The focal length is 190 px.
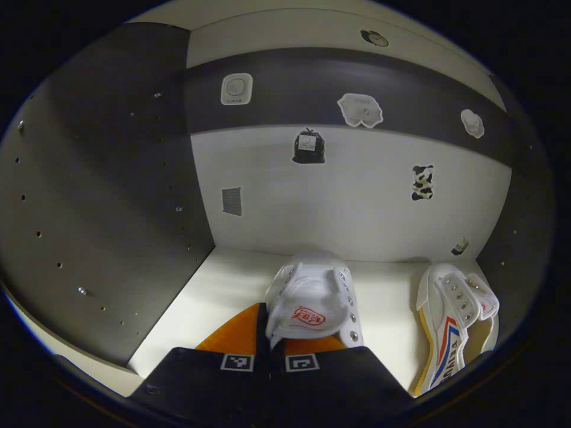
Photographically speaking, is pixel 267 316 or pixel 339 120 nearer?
pixel 267 316

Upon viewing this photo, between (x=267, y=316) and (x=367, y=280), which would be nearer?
(x=267, y=316)

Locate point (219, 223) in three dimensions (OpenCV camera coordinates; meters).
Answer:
(-0.101, 0.017, 0.281)

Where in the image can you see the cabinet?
(97,196)

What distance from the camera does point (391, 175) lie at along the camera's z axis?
193 millimetres

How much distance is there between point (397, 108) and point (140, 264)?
32.9 centimetres

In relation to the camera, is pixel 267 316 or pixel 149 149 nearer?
pixel 267 316

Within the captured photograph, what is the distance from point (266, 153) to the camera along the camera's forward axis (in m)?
0.209

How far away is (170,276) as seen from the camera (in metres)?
0.192

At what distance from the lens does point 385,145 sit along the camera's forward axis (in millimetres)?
176

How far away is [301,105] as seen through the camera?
0.562 feet

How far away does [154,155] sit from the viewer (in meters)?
0.156

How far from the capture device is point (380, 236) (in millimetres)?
239

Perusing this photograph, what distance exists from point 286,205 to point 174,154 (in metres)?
0.159

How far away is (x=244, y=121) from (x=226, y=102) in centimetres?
3.7

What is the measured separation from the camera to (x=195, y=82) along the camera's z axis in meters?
0.165

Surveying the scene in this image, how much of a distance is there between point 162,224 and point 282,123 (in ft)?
0.611

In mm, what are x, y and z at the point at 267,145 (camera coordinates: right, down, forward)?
(-20, -88, 204)
